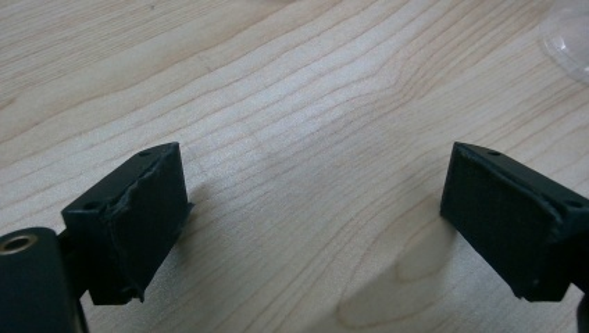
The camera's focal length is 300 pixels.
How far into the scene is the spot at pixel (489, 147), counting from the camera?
approximately 11.1 centimeters
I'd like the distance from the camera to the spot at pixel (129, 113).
approximately 11.4 centimeters
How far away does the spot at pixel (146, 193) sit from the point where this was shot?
approximately 7.0 centimeters
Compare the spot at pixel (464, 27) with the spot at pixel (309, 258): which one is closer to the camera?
the spot at pixel (309, 258)
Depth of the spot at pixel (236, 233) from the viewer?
approximately 9.7 centimeters
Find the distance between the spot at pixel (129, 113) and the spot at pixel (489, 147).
approximately 13.5 centimeters
